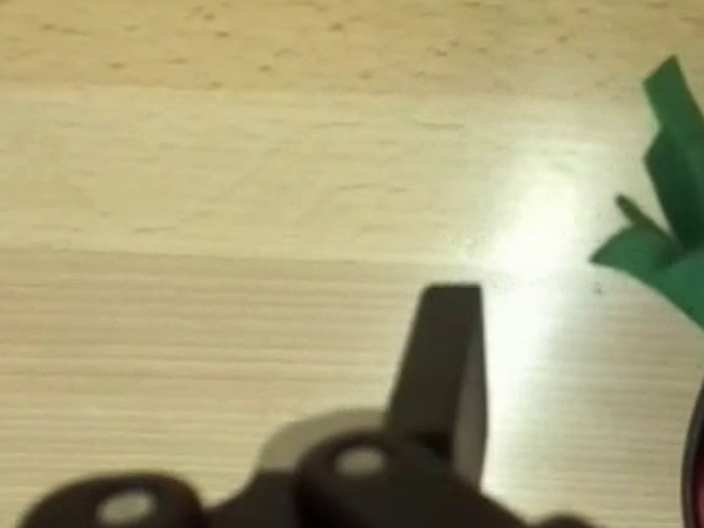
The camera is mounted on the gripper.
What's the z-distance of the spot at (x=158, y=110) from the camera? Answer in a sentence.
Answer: Looking through the camera, the spot at (x=158, y=110) is about 28.4 cm away.
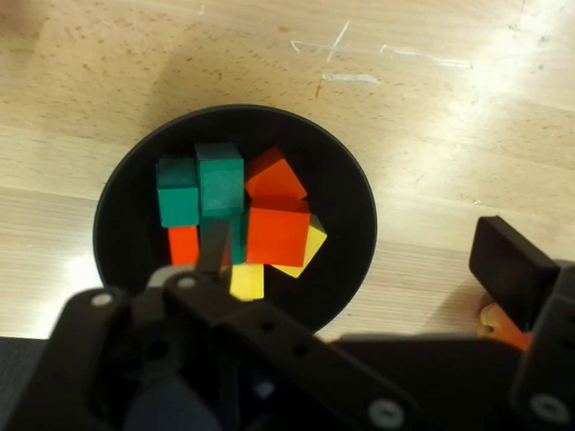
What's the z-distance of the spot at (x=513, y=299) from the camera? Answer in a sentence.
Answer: Looking through the camera, the spot at (x=513, y=299) is about 13.6 cm away.
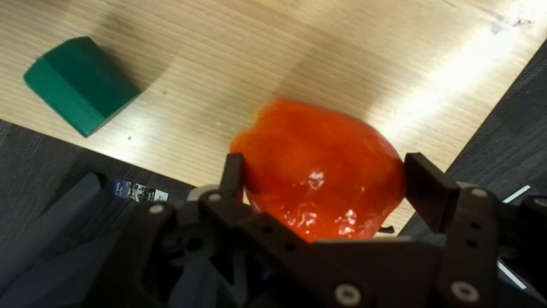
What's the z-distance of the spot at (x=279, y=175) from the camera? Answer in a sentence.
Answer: Looking through the camera, the spot at (x=279, y=175) is about 13.9 cm away.
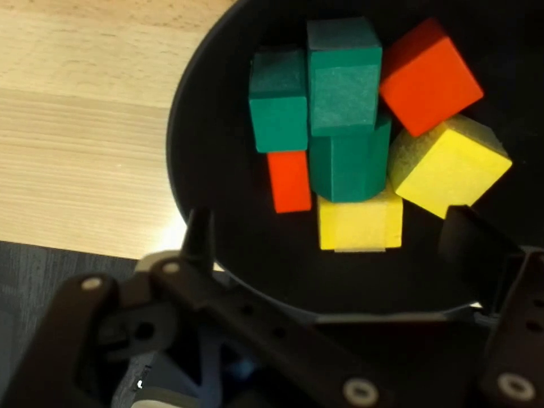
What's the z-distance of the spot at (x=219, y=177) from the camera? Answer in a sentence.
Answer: Looking through the camera, the spot at (x=219, y=177) is about 19.9 cm away.
